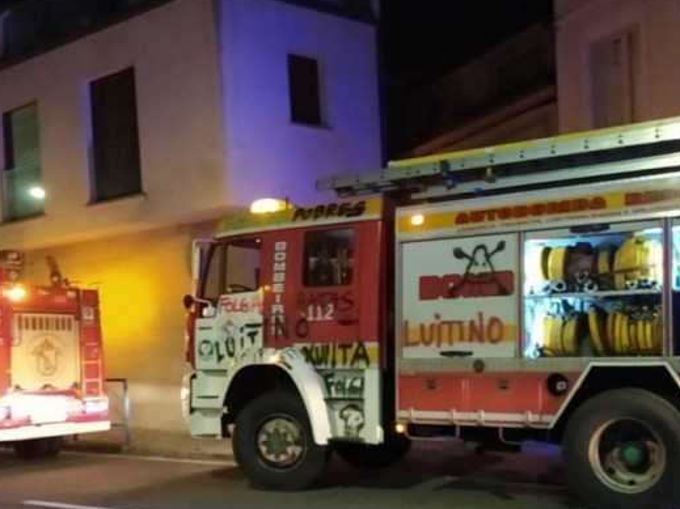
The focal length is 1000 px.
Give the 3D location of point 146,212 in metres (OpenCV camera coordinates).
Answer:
(-3.13, -0.68, 16.34)

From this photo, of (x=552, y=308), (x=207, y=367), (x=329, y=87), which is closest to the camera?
(x=552, y=308)

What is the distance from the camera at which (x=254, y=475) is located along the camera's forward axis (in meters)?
10.1

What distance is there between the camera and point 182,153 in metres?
15.6

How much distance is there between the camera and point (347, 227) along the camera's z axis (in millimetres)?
9640

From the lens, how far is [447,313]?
8906mm

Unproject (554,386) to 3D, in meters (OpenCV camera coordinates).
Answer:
(1.79, 1.10, 8.25)

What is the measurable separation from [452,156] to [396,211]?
79cm

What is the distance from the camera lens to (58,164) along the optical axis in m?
18.1

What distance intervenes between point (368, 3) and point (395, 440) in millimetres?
9715

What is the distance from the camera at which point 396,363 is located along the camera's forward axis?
30.1 feet

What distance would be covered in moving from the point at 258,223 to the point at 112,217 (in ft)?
23.7

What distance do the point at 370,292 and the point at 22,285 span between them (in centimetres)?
641

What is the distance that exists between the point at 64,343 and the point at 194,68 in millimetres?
4526

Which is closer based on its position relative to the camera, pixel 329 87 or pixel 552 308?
pixel 552 308

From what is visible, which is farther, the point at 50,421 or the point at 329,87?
the point at 329,87

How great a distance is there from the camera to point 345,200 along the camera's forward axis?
9.87 metres

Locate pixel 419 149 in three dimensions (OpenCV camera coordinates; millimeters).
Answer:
(1563, -2049, 19419)

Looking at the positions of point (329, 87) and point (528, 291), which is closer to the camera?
point (528, 291)

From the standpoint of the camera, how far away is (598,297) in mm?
8237

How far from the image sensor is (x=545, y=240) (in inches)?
334

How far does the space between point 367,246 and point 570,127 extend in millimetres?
6229

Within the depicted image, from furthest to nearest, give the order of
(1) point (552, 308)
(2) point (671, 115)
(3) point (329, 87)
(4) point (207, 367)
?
(3) point (329, 87)
(2) point (671, 115)
(4) point (207, 367)
(1) point (552, 308)
